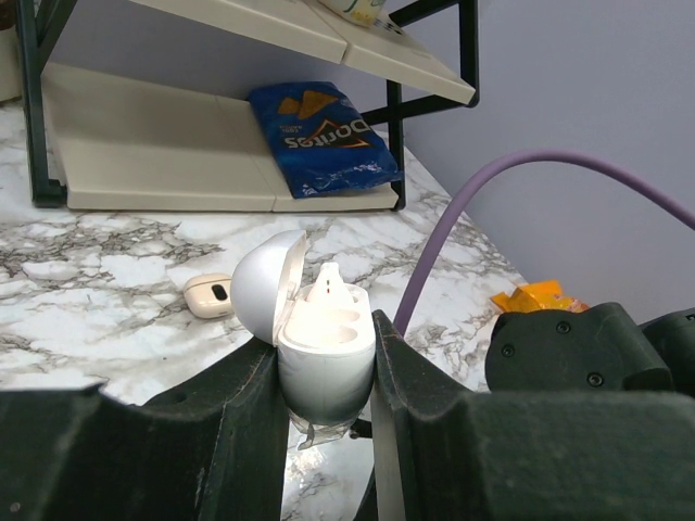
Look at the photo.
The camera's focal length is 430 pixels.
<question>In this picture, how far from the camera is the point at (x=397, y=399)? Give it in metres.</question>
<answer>Estimated at 0.074 m.</answer>
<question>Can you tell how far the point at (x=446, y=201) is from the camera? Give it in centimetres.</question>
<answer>Looks like 87.5 cm.</answer>
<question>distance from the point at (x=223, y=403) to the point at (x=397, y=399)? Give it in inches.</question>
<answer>approx 1.2 in</answer>
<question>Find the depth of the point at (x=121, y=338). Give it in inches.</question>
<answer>Maybe 14.0 in.</answer>
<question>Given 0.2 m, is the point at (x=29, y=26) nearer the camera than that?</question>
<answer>Nope</answer>
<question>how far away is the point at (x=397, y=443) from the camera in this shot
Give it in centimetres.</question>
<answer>6.3 cm, roughly.</answer>
